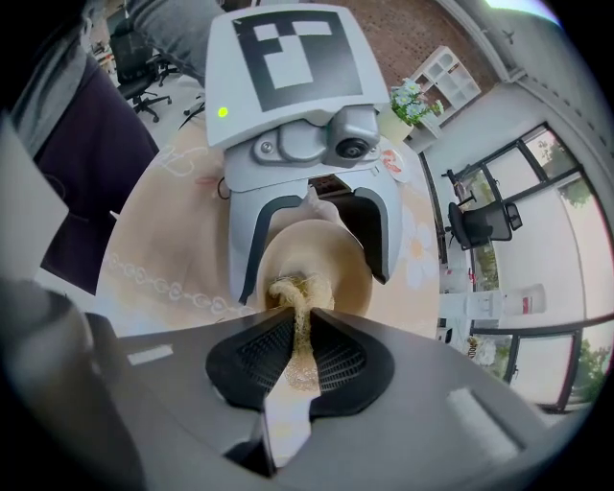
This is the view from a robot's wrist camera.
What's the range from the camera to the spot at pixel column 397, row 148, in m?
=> ~0.372 m
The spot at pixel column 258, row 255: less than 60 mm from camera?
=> no
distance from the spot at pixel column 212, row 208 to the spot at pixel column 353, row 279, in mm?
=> ~188 mm
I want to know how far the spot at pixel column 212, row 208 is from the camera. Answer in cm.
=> ~16.3 cm
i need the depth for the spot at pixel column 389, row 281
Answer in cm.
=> ~23.0 cm
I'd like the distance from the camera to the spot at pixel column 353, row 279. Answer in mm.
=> ~145 mm
